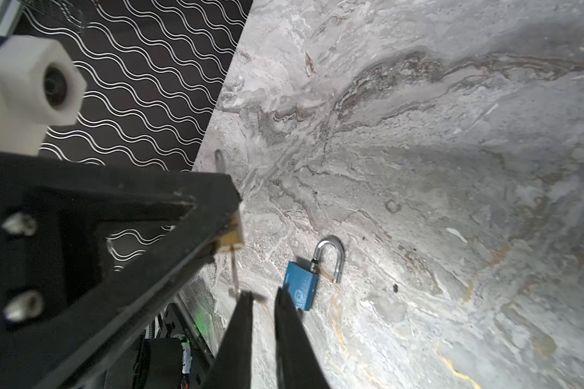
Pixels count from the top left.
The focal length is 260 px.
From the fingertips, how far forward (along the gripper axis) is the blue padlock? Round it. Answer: Something like 5 inches.
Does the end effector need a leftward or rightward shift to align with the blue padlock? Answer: Right, I think.
